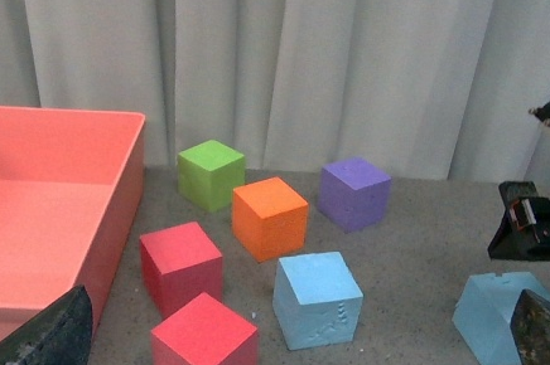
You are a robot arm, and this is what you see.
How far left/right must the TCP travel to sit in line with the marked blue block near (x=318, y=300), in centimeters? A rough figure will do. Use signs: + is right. +5
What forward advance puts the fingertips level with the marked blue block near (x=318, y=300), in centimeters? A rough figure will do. 25
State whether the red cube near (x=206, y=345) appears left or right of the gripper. left
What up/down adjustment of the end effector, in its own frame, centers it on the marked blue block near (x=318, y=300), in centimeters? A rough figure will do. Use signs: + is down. +21
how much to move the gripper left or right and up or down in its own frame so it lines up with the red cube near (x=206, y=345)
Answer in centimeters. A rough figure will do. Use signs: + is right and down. [-4, +21]
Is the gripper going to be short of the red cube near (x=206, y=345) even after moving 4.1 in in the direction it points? Yes
